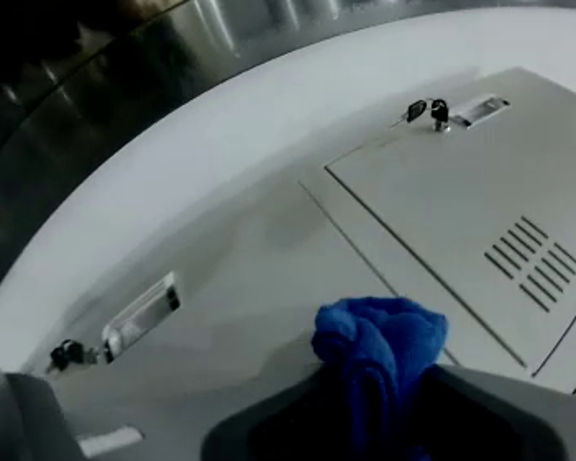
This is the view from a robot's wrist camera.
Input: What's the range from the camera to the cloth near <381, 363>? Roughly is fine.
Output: 0.07m
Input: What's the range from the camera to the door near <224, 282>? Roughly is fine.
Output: 0.22m
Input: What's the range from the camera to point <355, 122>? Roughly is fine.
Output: 0.33m
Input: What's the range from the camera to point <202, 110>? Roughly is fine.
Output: 0.26m
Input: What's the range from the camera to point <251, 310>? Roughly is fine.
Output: 0.19m
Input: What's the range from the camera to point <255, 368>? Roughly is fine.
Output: 0.16m
